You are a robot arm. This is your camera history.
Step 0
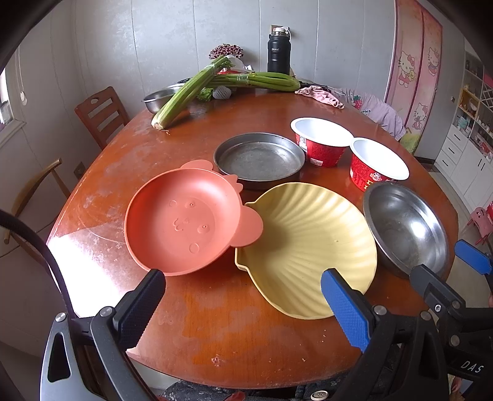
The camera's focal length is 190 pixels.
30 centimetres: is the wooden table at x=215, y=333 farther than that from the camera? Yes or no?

No.

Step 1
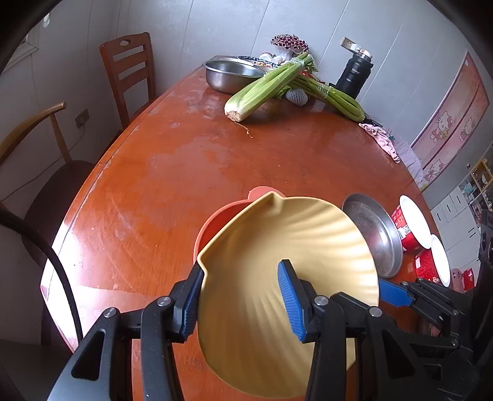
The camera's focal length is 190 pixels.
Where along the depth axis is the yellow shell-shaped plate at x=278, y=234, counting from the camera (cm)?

15.2

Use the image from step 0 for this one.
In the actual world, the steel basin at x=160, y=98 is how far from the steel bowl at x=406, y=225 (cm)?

65.6

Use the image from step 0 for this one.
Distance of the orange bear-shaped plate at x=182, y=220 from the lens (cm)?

21.7

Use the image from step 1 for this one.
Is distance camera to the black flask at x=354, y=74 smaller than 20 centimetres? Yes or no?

No.

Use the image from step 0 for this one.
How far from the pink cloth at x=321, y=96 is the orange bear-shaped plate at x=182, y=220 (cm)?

66.0

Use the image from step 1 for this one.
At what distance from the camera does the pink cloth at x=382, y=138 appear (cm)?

50.7

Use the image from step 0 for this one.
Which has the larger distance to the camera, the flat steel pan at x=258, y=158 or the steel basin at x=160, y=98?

steel basin

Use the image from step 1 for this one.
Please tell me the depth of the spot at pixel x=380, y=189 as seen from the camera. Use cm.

33.8

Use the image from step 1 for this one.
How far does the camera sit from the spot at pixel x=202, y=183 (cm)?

22.4

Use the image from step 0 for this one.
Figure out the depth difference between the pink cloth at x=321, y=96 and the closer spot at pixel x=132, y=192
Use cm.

28.6

